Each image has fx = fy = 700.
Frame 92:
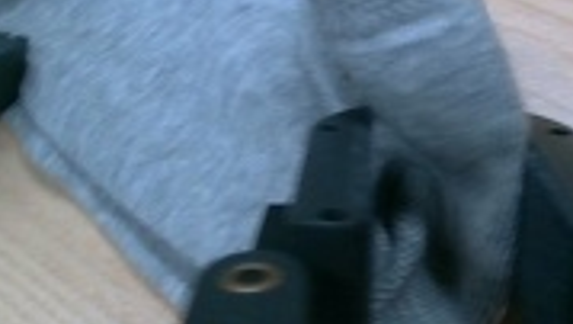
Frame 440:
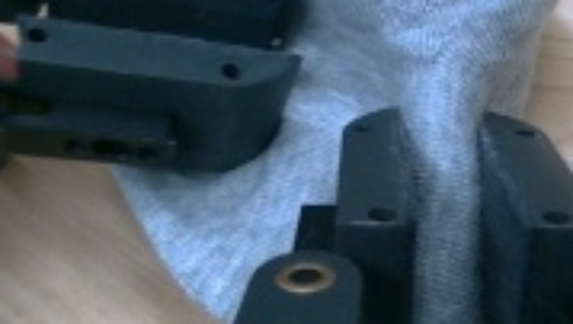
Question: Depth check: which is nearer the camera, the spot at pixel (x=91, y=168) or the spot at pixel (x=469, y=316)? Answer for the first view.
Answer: The spot at pixel (x=469, y=316).

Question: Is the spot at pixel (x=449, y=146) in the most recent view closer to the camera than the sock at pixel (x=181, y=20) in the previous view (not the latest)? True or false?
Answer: True.

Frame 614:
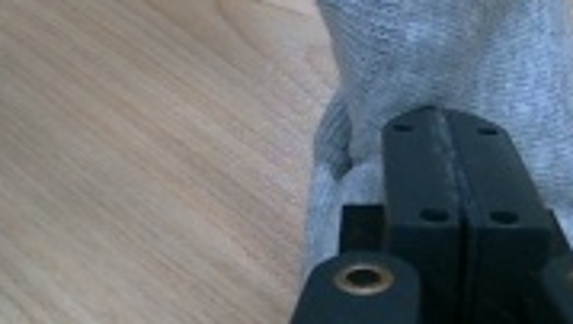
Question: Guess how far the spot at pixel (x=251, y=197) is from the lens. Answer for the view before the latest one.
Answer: 10.2 cm.

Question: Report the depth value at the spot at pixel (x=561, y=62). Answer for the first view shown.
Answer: 11.8 cm.

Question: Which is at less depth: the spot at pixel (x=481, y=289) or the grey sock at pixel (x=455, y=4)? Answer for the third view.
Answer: The spot at pixel (x=481, y=289).

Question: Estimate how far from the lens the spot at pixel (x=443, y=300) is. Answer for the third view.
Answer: 7.4 cm.

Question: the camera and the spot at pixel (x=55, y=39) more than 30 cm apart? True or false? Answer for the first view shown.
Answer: False.

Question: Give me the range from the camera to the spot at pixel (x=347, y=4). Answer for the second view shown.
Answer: 9.7 cm.

